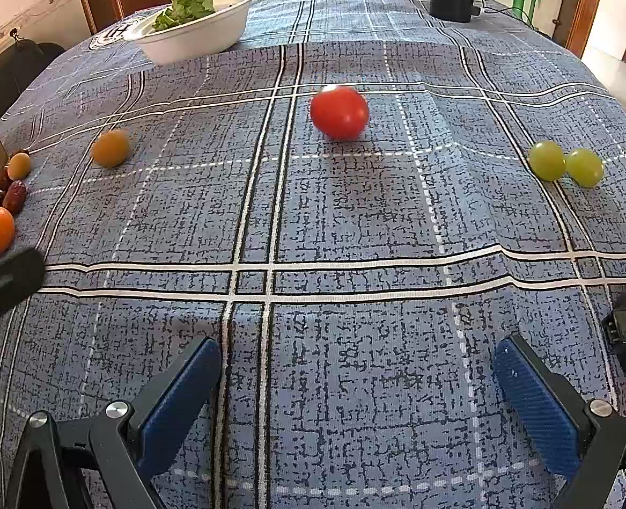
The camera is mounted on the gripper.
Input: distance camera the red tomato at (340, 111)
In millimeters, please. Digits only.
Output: 158
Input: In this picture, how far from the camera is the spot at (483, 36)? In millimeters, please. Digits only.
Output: 250
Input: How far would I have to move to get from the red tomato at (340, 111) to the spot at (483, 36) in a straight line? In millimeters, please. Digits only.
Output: 235
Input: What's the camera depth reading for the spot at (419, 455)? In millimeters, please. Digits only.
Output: 89
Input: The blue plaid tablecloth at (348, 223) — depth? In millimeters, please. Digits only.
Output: 145
